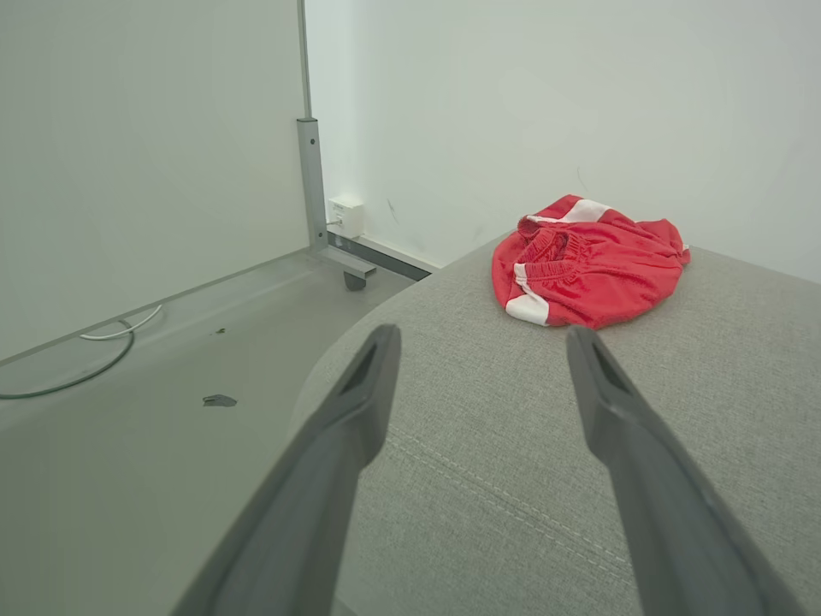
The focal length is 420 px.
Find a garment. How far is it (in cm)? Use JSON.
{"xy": [587, 269], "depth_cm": 36.8}
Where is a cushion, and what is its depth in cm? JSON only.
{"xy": [776, 428], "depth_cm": 26.4}
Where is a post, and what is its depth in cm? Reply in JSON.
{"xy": [313, 183], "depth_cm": 91.4}
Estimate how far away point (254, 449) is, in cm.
59.3
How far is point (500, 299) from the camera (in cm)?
35.3
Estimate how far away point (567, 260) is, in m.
0.377
